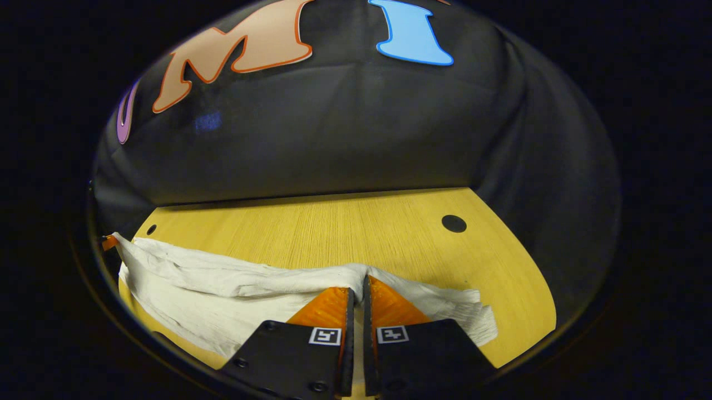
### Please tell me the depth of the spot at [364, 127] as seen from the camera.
29.9 centimeters.

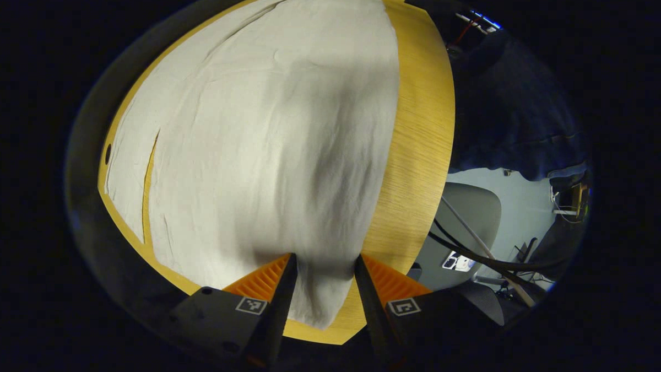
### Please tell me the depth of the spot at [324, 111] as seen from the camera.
13.3 centimeters.

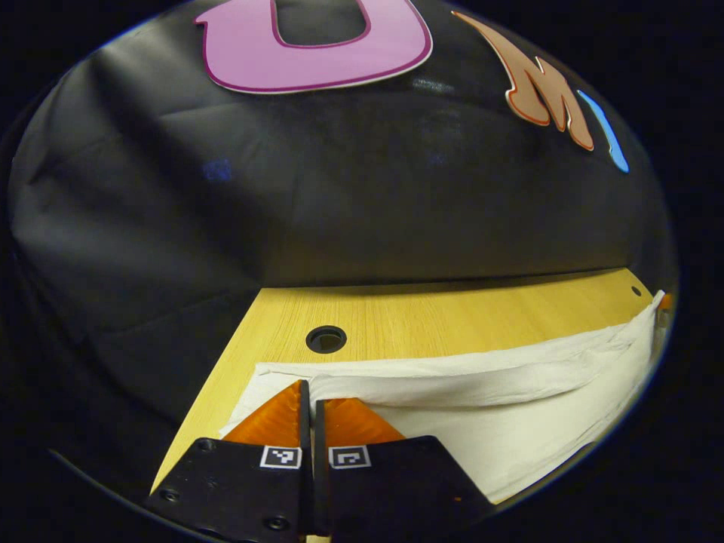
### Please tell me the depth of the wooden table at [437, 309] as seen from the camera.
37.0 centimeters.

